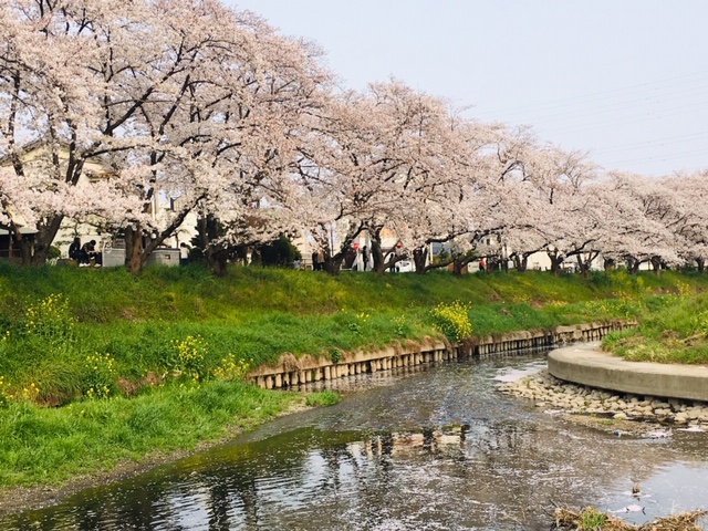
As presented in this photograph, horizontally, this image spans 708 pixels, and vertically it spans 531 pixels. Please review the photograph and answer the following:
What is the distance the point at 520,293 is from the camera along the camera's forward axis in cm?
5050

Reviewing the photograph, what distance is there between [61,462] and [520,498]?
812cm

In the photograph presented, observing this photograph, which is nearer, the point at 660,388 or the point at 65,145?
the point at 660,388

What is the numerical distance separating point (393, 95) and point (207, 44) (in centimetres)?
1412

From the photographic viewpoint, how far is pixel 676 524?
9.81 meters

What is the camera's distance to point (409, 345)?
99.8 feet

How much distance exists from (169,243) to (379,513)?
47793 mm

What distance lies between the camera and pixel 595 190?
62.2 meters

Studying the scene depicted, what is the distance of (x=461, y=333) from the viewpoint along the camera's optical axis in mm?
33656

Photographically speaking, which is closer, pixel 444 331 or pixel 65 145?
pixel 65 145

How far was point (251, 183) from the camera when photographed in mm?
31562

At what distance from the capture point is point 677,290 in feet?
221

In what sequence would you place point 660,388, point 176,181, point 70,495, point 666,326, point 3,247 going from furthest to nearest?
point 3,247, point 176,181, point 666,326, point 660,388, point 70,495

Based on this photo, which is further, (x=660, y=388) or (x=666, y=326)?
(x=666, y=326)

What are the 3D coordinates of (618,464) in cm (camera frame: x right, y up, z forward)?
(480, -360, 1370)

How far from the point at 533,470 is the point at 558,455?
1359 mm

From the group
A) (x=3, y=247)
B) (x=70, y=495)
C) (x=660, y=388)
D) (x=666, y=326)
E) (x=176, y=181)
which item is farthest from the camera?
(x=3, y=247)

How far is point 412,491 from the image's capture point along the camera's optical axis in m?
12.2

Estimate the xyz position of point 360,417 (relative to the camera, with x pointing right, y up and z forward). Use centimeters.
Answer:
(15, -380, 1891)

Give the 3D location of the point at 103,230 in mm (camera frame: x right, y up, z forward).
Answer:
(-9996, 1390, 30156)

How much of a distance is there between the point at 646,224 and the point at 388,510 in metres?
55.9

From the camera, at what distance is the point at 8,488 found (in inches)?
499

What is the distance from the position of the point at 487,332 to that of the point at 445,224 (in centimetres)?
836
